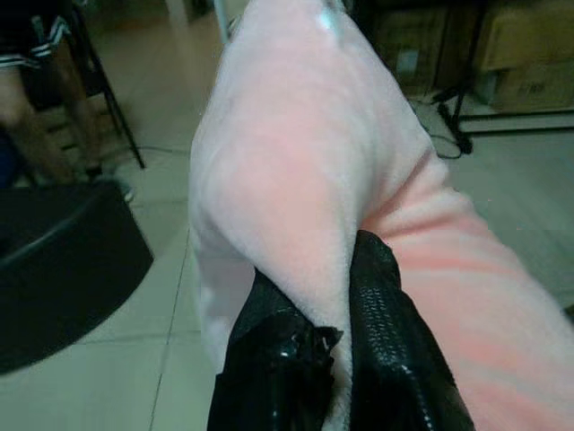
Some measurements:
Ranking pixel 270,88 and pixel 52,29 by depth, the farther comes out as pixel 52,29.
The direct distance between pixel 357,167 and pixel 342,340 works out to 0.05 metres.
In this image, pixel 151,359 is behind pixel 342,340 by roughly 0.86 metres.
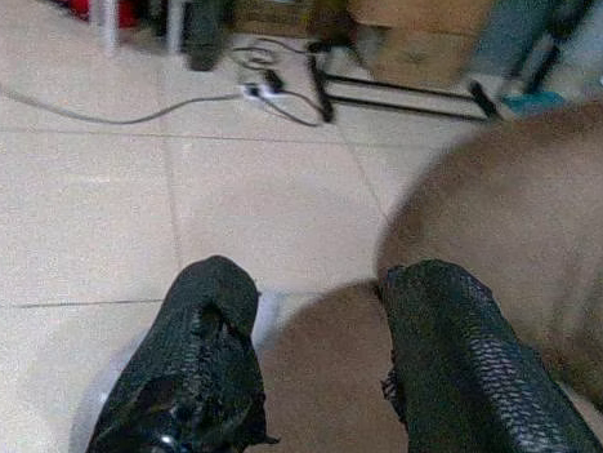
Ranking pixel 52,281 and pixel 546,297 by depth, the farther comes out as pixel 52,281.
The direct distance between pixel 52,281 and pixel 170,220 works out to 0.30 metres.
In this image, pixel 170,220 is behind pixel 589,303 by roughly 0.60 metres.
